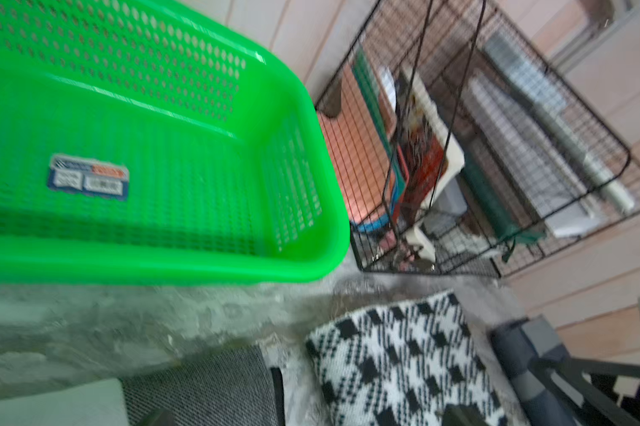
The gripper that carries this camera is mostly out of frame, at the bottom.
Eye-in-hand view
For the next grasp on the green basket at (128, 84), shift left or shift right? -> Left.
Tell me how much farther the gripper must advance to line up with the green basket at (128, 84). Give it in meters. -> 0.269 m.
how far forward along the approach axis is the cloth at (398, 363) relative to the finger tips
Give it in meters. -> 0.143 m.
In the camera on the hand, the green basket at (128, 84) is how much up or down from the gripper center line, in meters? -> Up by 0.103 m.
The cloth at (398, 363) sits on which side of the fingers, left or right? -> Right.
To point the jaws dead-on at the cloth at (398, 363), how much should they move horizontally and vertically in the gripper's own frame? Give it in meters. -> Right by 0.088 m / down by 0.128 m.
